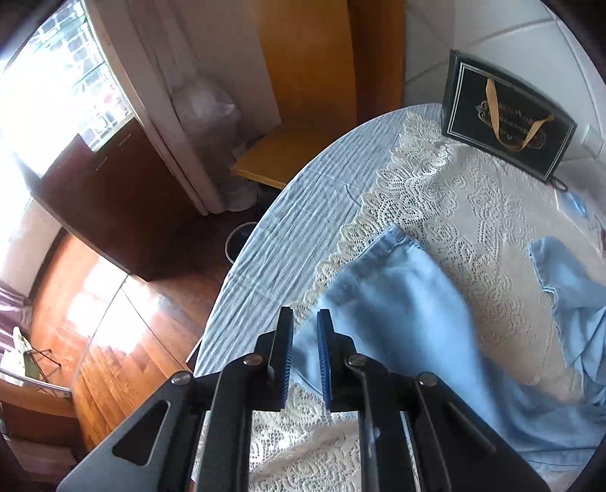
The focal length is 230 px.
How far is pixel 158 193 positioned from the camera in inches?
42.73

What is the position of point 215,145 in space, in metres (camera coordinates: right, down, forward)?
(-0.440, -0.559, 1.024)

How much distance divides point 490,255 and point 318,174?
0.882 ft

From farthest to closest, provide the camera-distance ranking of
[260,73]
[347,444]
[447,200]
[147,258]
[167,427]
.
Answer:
[147,258]
[260,73]
[447,200]
[347,444]
[167,427]

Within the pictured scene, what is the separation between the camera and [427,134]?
35.1cm

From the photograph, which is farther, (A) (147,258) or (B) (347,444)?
(A) (147,258)

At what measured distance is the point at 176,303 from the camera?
114.4 cm

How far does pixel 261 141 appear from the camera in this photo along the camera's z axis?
775 mm

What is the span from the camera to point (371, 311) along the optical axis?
215 mm

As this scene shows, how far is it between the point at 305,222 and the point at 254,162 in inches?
20.64

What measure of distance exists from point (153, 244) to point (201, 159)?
601 mm

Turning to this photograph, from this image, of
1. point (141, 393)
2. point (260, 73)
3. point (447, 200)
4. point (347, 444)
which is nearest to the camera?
point (347, 444)

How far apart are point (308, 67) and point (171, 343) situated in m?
1.345

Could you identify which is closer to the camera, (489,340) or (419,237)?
(489,340)

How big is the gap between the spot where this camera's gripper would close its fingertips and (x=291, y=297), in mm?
120

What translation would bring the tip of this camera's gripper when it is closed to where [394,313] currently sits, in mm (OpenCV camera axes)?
(91, 22, 82)

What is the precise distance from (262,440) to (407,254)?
0.249 meters

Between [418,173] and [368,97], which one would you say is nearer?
[418,173]

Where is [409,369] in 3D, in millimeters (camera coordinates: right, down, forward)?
(102, 110, 188)

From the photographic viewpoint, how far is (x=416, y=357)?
191 mm

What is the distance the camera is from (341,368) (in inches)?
3.10

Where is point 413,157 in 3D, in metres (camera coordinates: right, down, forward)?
(0.179, -0.159, 0.324)

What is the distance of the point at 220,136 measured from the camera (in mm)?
993

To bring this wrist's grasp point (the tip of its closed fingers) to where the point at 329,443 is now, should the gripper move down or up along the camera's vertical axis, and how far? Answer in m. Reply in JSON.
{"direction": "down", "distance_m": 0.144}

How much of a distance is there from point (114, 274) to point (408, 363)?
5.634 ft

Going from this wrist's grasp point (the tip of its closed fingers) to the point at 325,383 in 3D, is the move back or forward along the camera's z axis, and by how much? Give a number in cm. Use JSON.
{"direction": "back", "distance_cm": 5.6}

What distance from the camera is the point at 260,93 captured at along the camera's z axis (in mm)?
832
